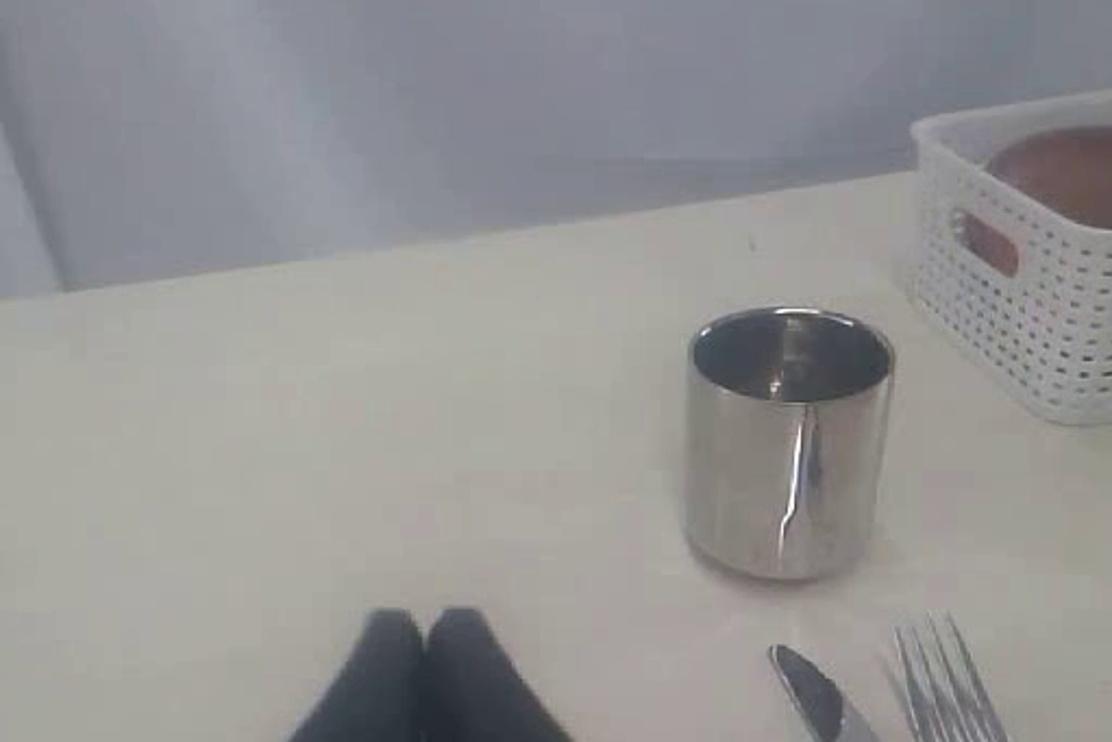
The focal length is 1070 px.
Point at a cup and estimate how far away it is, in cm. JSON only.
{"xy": [767, 405], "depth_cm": 33.2}
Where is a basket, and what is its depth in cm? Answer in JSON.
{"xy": [1047, 327], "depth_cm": 43.2}
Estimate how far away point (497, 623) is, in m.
0.373
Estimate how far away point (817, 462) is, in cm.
34.1
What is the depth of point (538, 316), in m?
0.568
